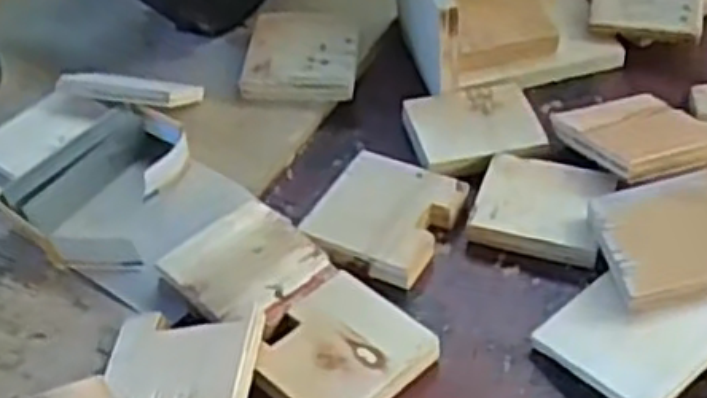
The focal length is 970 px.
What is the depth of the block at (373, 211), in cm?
66.1
